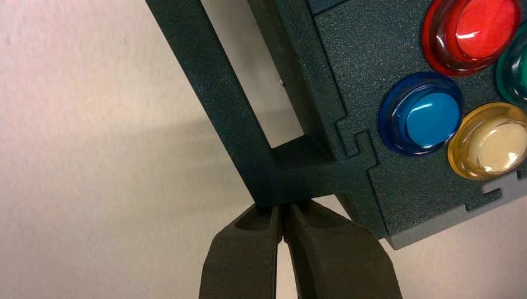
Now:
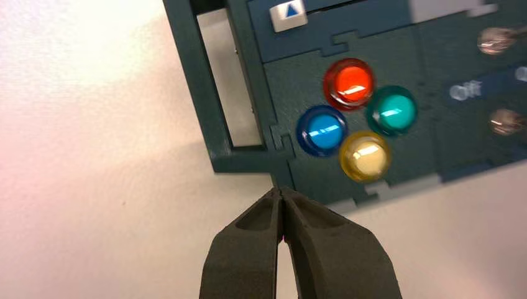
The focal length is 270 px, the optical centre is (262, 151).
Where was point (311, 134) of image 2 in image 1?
moved
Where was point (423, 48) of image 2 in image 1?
out of view
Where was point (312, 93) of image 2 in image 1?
moved
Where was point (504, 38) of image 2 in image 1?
out of view
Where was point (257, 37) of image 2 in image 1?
out of view
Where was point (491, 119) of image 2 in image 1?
out of view
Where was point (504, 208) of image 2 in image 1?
out of view
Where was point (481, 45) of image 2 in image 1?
out of view
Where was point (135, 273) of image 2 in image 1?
[34, 158]
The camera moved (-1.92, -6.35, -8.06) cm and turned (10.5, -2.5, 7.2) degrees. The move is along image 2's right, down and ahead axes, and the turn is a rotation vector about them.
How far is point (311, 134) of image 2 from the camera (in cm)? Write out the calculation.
Match in image 1: it moved, so can't triangulate
Depth by eye ≈ 16.3 cm
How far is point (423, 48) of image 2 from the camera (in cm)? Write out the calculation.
Match in image 1: out of view, so can't triangulate
Depth by eye ≈ 16.9 cm
